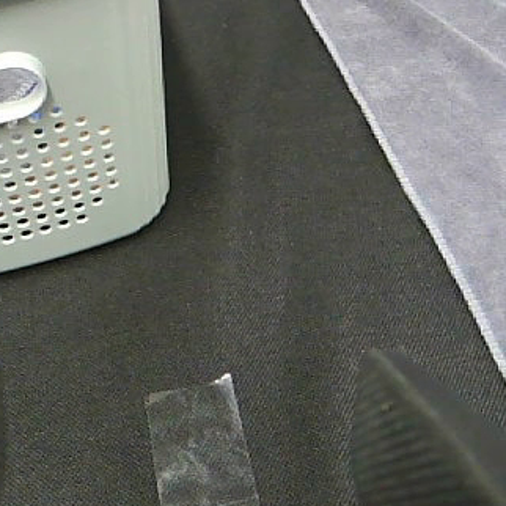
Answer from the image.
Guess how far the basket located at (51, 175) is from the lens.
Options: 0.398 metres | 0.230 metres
0.398 metres
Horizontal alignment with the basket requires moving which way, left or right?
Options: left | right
left
